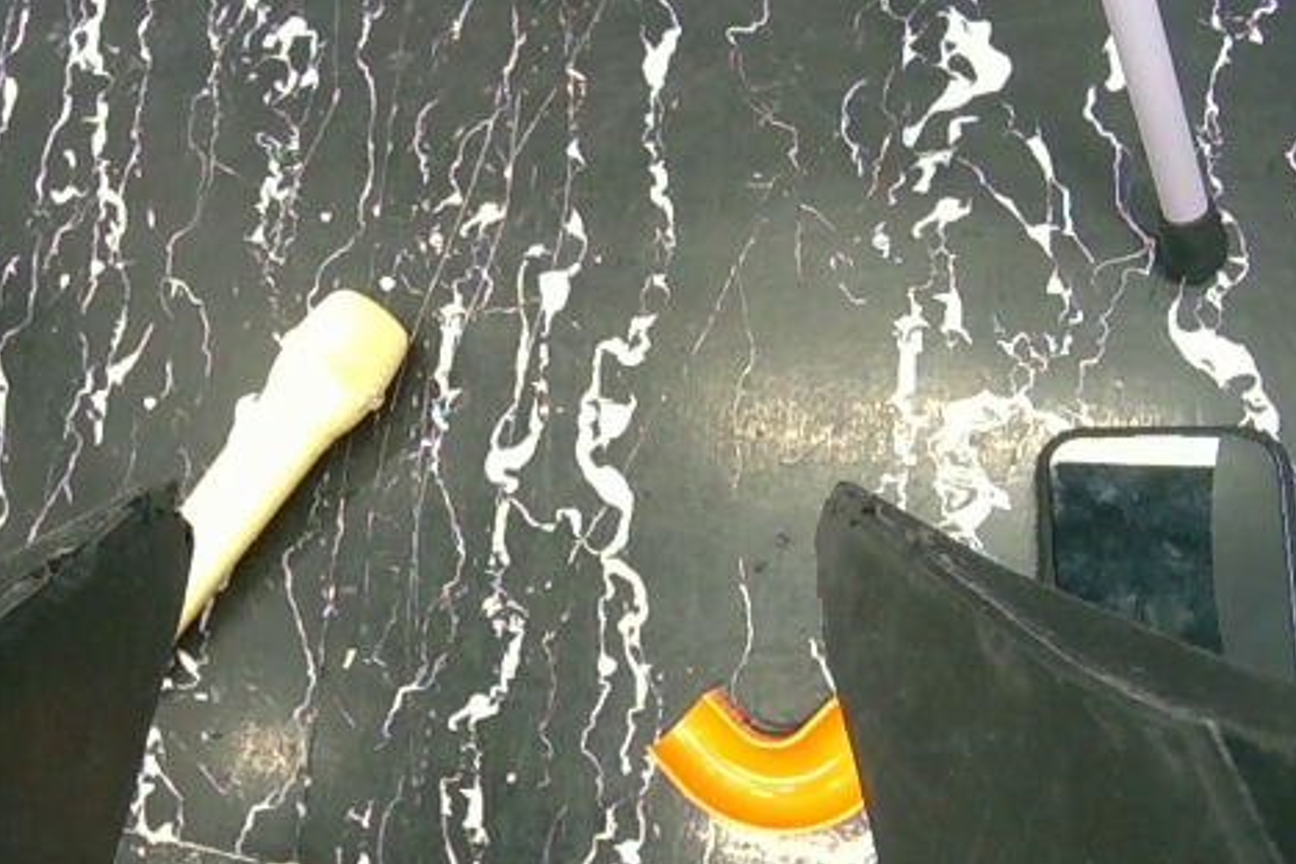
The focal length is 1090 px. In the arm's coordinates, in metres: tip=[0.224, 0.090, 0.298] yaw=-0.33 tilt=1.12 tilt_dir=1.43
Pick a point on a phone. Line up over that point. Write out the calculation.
Phone: pixel (1167, 522)
Spot straight below the gripper: (778, 573)
Offset right in the picture ~ 0.130 m
Offset up in the picture ~ 0.015 m
Picture right, in the arm's axes = (cos(yaw), sin(yaw)) = (cos(-0.33), sin(-0.33)) = (0.946, -0.324)
Picture up, in the arm's axes = (-sin(yaw), cos(yaw)) = (0.324, 0.946)
Move = offset right * picture right + offset up * picture up = 0.130 * (0.946, -0.324) + 0.015 * (0.324, 0.946) = (0.128, -0.028) m
Target = tip + move = (0.224, 0.090) + (0.128, -0.028) = (0.352, 0.062) m
Length of the move = sqrt(0.128**2 + (-0.028)**2) = 0.131 m
Lined up before moving (within 0.02 m)? 0.131 >= 0.02, so no
